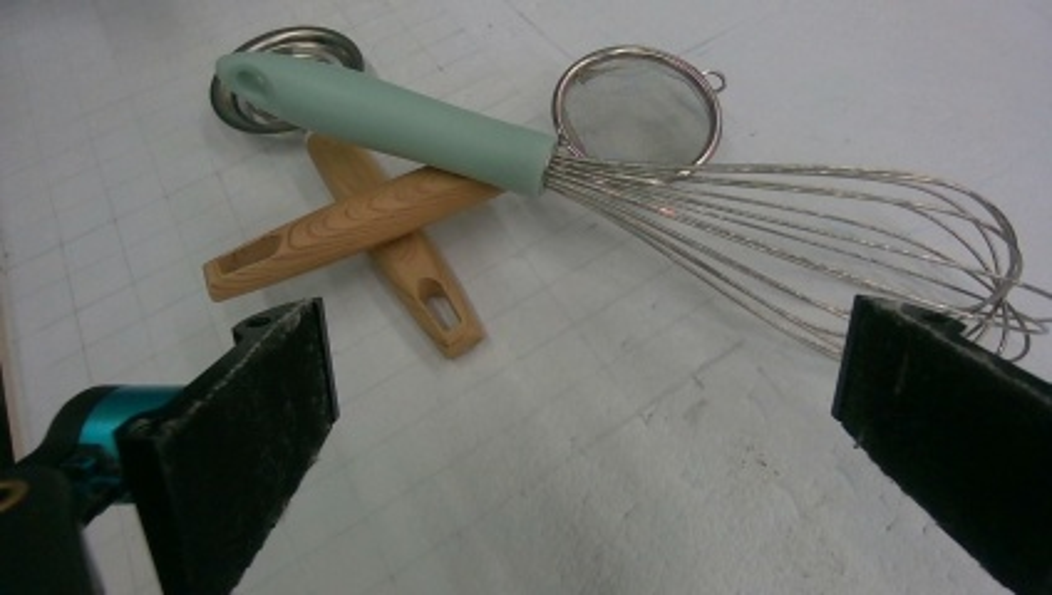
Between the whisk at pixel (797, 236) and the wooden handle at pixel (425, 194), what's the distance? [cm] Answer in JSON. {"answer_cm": 14.5}
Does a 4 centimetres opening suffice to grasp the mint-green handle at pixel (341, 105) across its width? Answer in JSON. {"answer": true}
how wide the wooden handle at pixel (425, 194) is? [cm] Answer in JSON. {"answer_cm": 1.8}
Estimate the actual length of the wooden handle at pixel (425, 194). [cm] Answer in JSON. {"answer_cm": 9.5}
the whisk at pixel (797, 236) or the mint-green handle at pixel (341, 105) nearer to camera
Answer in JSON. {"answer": "mint-green handle"}
